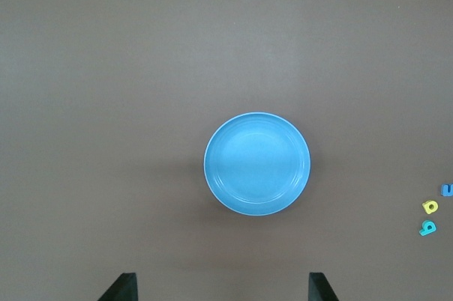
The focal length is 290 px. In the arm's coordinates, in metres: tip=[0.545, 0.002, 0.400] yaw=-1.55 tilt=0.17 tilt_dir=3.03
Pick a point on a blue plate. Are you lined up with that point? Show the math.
Blue plate: pixel (257, 155)
Going straight down, the gripper lands at: (241, 149)
Gap right in the image ≈ 0.032 m
Gap up in the image ≈ -0.013 m
Image right, in the arm's axes = (cos(yaw), sin(yaw)) = (cos(-1.55), sin(-1.55)) = (0.021, -1.000)
Image up, in the arm's axes = (-sin(yaw), cos(yaw)) = (1.000, 0.021)
Move = gap right · image right + gap up · image up = 0.032 · (0.021, -1.000) + (-0.013) · (1.000, 0.021) = (-0.012, -0.032) m
Target = tip + move = (0.545, 0.002) + (-0.012, -0.032) = (0.533, -0.030) m
Length of the move = √((-0.012)² + (-0.032)²) = 0.034 m
Lined up (within 0.02 m)? 0.034 ≥ 0.02, so no
